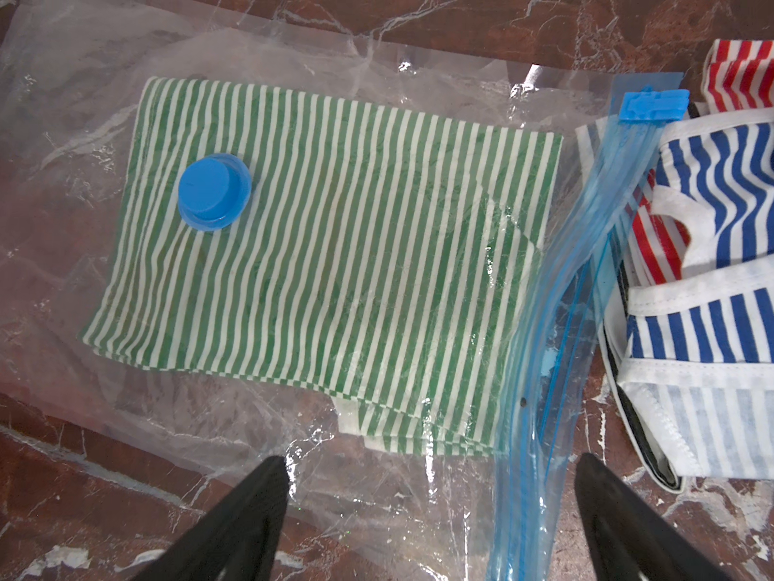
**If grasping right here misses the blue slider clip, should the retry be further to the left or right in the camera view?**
right

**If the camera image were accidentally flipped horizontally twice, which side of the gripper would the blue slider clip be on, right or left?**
right

